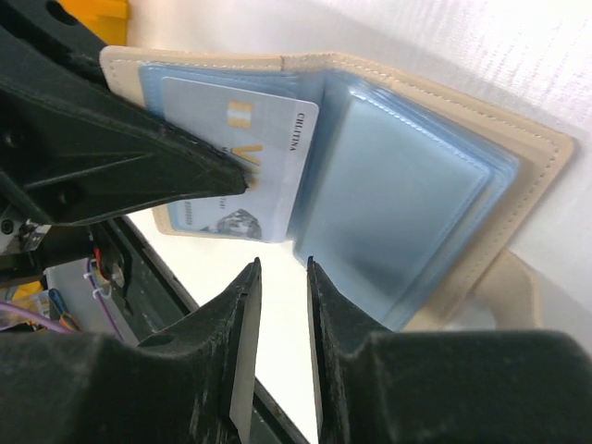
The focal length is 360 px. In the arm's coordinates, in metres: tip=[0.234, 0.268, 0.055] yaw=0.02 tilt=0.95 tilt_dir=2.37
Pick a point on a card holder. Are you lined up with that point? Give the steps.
Card holder: pixel (506, 178)
Going straight down, the gripper lands at: (329, 254)
Error right in the image ≈ 0.069 m
Error up in the image ≈ 0.041 m
Image right, in the arm's axes = (cos(yaw), sin(yaw)) = (cos(0.02), sin(0.02)) = (1.000, 0.020)
Image up, in the arm's axes = (-sin(yaw), cos(yaw)) = (-0.020, 1.000)
Move = error right · image right + error up · image up = 0.069 · (1.000, 0.020) + 0.041 · (-0.020, 1.000) = (0.068, 0.042) m
Goal = tip + move = (0.234, 0.268) + (0.068, 0.042) = (0.302, 0.310) m
Length of the move = √(0.068² + 0.042²) = 0.080 m
Lined up (within 0.02 m)? 0.080 ≥ 0.02, so no
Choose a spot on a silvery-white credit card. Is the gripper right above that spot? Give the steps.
Silvery-white credit card: pixel (264, 129)
Going straight down, the gripper lands at: (329, 254)
Error right in the image ≈ -0.003 m
Error up in the image ≈ 0.056 m
Image right, in the arm's axes = (cos(yaw), sin(yaw)) = (cos(0.02), sin(0.02)) = (1.000, 0.020)
Image up, in the arm's axes = (-sin(yaw), cos(yaw)) = (-0.020, 1.000)
Move = error right · image right + error up · image up = -0.003 · (1.000, 0.020) + 0.056 · (-0.020, 1.000) = (-0.004, 0.056) m
Goal = tip + move = (0.234, 0.268) + (-0.004, 0.056) = (0.230, 0.324) m
Length of the move = √((-0.004)² + 0.056²) = 0.056 m
Lined up (within 0.02 m)? 0.056 ≥ 0.02, so no
